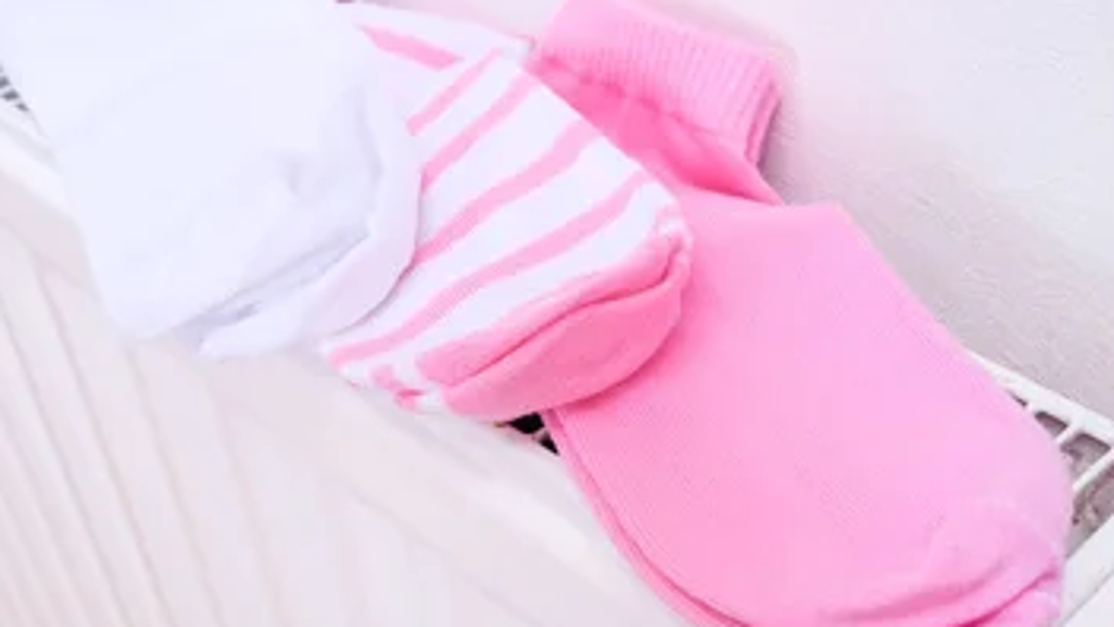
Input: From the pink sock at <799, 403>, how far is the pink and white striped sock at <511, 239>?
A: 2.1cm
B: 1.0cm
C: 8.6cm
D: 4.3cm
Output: C
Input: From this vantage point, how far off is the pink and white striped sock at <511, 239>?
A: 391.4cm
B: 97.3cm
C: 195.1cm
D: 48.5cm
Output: D
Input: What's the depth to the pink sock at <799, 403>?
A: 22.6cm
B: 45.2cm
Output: B
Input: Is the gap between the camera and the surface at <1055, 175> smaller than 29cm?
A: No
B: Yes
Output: A
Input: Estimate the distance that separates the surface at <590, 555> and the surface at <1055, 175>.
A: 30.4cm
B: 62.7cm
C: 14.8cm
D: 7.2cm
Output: C
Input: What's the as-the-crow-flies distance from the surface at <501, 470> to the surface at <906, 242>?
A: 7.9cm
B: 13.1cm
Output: B
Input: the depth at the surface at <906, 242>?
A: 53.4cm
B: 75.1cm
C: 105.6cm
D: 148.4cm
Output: A
